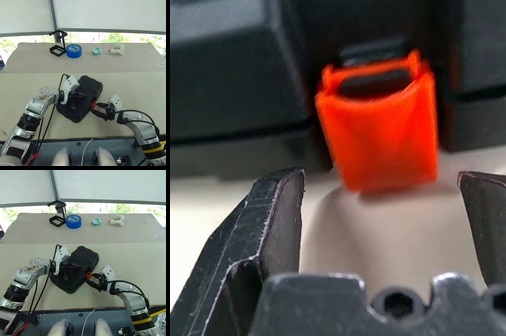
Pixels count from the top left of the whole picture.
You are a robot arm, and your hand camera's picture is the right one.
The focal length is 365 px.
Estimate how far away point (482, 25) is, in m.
0.075
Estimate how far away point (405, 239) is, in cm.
10.2
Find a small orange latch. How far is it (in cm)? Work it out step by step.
Pixel: (380, 125)
Edges: (324, 134), (436, 114)
Size in pixels = √((436 - 324)² + (134 - 114)²) = 114 px
Physical size ≈ 2.7 cm
Distance = focal length · physical size / size in pixels = 365 · 2.7 / 114 = 8.6 cm
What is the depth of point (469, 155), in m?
0.115
